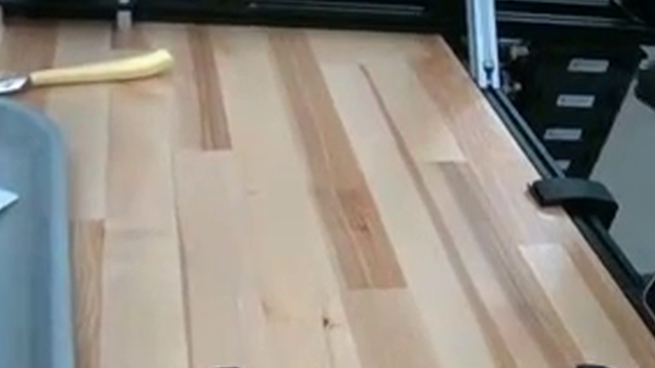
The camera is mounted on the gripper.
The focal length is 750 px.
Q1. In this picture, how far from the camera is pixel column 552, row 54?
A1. Somewhere near 32.3 inches.

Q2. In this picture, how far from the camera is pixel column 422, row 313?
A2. Somewhere near 16.8 inches.

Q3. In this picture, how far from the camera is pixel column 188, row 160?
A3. Somewhere near 20.7 inches.

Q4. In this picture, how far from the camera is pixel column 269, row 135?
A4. Somewhere near 22.4 inches.

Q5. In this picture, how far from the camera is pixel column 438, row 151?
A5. Somewhere near 22.9 inches.

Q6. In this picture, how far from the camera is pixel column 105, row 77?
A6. Somewhere near 23.6 inches.

